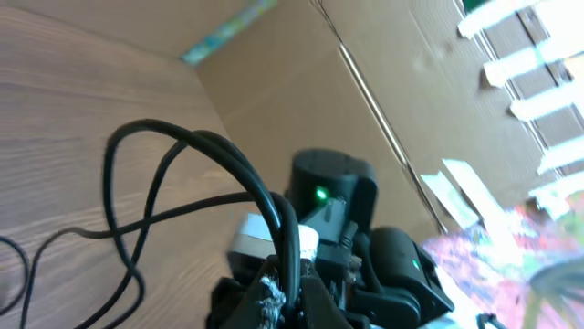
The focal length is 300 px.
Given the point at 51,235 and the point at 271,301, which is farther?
the point at 51,235

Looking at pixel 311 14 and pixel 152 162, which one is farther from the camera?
pixel 311 14

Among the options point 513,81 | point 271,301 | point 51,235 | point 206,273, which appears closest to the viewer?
point 271,301

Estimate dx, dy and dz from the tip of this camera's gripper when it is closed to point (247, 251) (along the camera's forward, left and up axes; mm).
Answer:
(43, 20, -7)

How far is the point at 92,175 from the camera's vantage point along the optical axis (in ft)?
1.568

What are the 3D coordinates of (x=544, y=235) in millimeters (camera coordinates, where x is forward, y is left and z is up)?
(741, -635, -178)

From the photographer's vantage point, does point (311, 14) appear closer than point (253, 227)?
No

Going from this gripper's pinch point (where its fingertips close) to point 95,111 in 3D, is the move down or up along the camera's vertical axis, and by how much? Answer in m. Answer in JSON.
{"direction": "up", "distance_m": 0.133}

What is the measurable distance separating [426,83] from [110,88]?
2.434ft

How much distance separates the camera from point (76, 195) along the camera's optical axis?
439 millimetres

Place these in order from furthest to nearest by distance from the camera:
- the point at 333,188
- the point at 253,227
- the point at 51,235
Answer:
the point at 51,235 > the point at 333,188 > the point at 253,227

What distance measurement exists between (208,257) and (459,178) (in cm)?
65.5

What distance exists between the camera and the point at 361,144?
2.755 ft

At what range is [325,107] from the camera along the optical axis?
2.802 feet

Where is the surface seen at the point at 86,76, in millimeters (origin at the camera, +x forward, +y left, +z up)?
(562, 395, 169)

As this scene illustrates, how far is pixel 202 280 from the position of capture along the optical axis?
0.572 metres

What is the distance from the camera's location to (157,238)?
1.736 ft

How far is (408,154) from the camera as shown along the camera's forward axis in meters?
0.807

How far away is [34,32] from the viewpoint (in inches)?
20.07

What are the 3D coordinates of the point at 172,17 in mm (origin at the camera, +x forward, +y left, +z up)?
(730, 298, 364)

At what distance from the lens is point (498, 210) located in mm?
763

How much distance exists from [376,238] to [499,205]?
2.206 ft

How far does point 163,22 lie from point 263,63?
0.287m

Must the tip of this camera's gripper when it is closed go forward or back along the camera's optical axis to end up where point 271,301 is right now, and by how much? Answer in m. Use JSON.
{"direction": "back", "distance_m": 0.030}

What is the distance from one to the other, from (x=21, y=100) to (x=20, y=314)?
30.0 cm

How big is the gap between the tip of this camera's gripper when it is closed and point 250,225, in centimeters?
5.6

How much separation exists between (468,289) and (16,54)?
3.643ft
